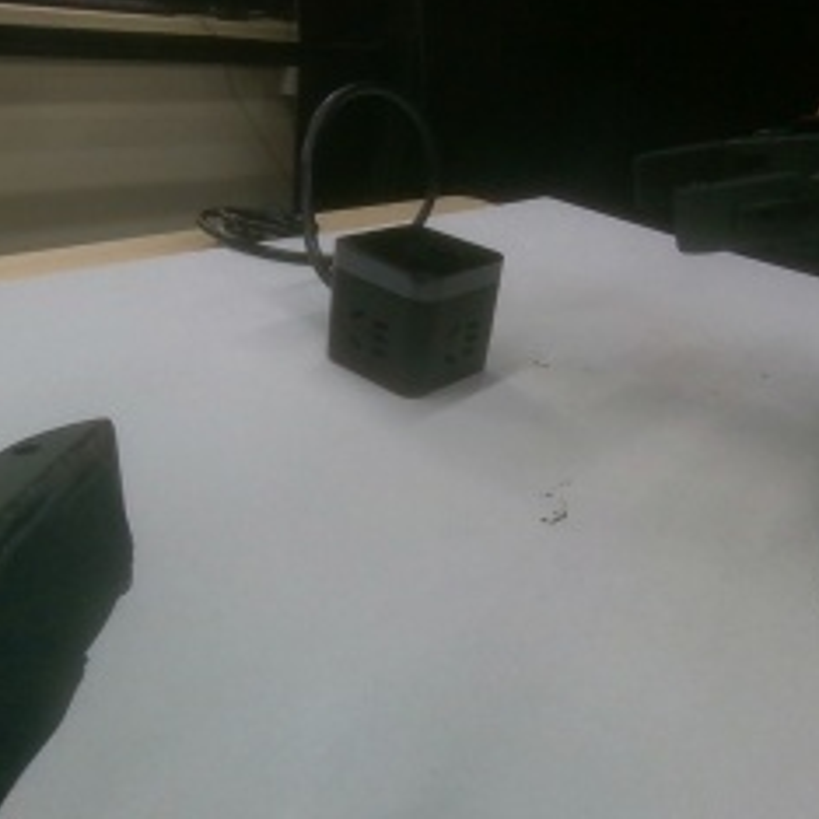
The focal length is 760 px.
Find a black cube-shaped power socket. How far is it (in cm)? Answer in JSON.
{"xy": [414, 285], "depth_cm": 31.0}
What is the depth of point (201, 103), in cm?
166.1
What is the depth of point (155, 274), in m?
0.437
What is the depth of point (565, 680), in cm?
20.1
